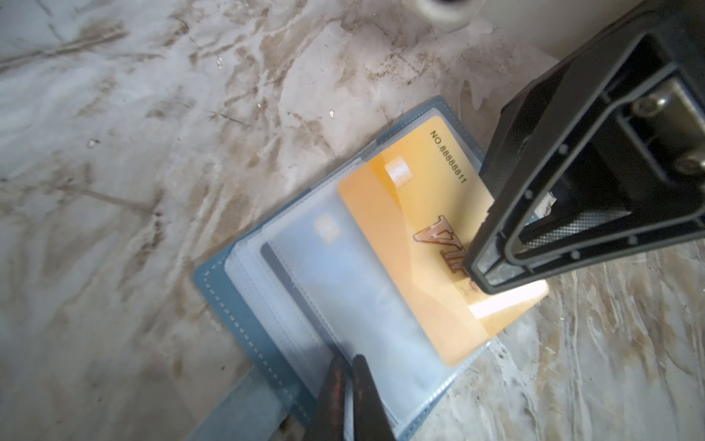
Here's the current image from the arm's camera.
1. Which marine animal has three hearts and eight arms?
An octopus
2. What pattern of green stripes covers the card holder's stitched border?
No green stripes; it's plain blue
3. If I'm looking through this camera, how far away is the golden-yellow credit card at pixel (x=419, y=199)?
10.3 centimeters
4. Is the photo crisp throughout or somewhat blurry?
Somewhat blurry
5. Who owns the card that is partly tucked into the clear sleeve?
The photo doesn't show who owns the card, so I can't tell.
